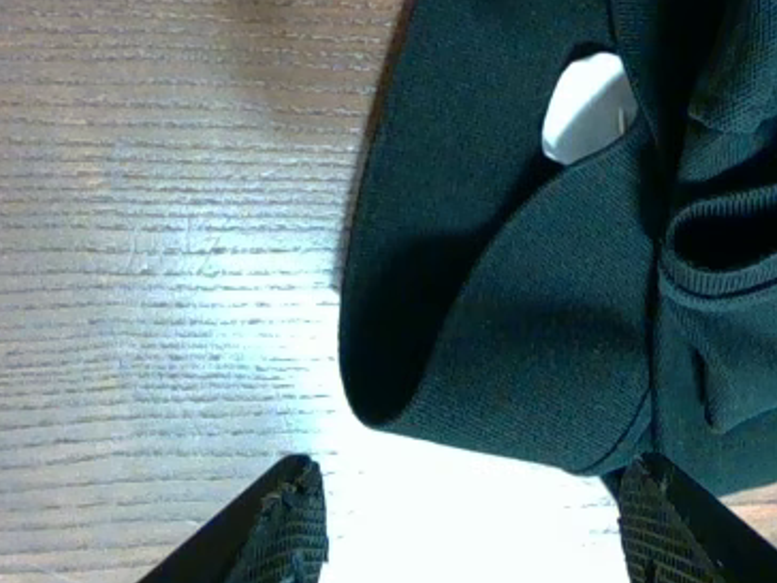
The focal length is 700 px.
Kindly provide the distance between the garment at (x=769, y=180) and the tag at (x=588, y=103). 45mm.
How wide should I open the fingers to get around the tag at (x=588, y=103)? 22mm.
what depth is the garment at (x=769, y=180) at 152mm.
